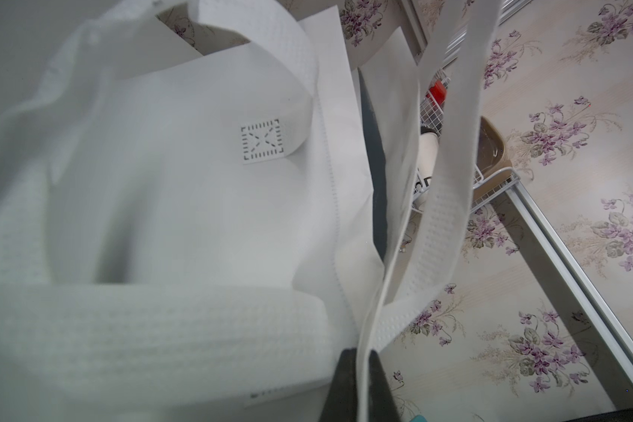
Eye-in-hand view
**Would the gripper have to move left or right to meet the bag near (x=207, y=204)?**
Left

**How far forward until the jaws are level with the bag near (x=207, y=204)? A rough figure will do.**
Roughly 5 cm

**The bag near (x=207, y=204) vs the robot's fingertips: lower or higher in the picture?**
Higher

